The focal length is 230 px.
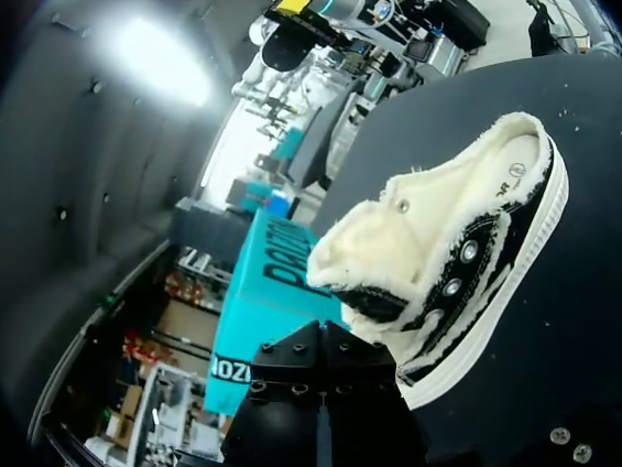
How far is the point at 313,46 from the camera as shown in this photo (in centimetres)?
27.1

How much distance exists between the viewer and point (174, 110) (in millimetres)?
3060

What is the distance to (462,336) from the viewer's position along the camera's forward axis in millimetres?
110

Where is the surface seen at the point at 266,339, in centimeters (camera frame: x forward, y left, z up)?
(26.2, 5.5, -13.0)

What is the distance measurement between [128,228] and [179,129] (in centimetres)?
201.3

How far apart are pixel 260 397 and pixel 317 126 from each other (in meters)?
1.844

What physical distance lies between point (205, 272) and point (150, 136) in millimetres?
2460

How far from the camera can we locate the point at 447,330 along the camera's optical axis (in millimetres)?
107

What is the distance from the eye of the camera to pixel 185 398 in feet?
5.453

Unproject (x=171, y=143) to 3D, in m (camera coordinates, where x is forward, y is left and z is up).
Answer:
(3.508, 2.589, 1.665)

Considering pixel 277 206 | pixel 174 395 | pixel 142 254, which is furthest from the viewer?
pixel 142 254

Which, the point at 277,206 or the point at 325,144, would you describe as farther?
the point at 277,206

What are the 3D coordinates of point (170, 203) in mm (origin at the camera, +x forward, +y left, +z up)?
(4404, 3087, 681)

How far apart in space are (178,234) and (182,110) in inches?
120.87

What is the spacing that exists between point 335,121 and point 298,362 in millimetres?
1263

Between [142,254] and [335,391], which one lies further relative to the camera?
[142,254]

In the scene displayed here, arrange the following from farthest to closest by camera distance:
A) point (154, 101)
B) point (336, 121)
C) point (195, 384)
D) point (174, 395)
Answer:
point (154, 101)
point (195, 384)
point (174, 395)
point (336, 121)

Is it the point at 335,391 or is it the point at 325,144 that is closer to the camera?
the point at 335,391

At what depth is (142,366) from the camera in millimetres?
1650

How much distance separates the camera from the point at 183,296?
3.207 m

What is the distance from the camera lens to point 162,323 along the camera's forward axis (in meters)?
2.828

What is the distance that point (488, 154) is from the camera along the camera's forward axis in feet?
0.427

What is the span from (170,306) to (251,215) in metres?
2.610
